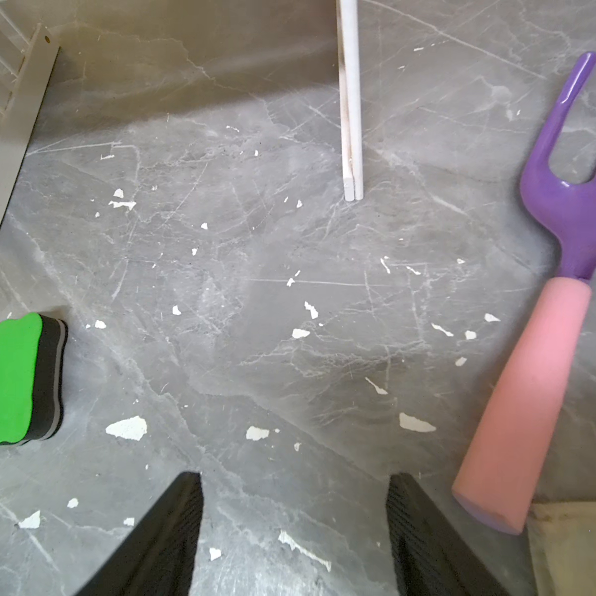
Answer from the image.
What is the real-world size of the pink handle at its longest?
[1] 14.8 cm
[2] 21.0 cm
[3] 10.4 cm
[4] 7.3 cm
[3] 10.4 cm
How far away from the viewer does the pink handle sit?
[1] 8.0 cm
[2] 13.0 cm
[2] 13.0 cm
